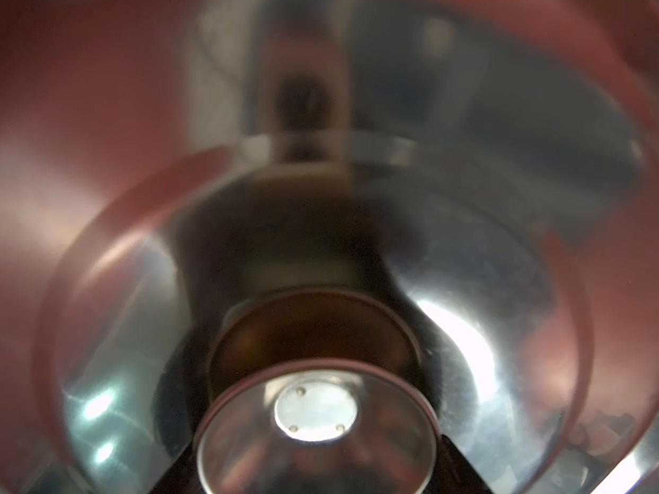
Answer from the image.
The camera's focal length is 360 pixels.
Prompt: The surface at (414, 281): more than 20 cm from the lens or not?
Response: No

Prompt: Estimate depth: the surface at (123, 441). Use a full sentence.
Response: By my estimate, the surface at (123, 441) is 9.8 cm from the camera.

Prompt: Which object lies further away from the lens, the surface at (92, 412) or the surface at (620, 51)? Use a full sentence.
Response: Of the surface at (92, 412) and the surface at (620, 51), the one with the larger depth is the surface at (92, 412).

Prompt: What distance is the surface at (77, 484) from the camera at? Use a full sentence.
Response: The range from the camera to the surface at (77, 484) is 10.1 cm.

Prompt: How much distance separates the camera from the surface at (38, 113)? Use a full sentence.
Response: From the viewpoint of this photo, the surface at (38, 113) is 6.2 cm away.

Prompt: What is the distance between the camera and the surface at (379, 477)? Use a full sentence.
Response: Looking through the camera, the surface at (379, 477) is about 9.2 cm away.

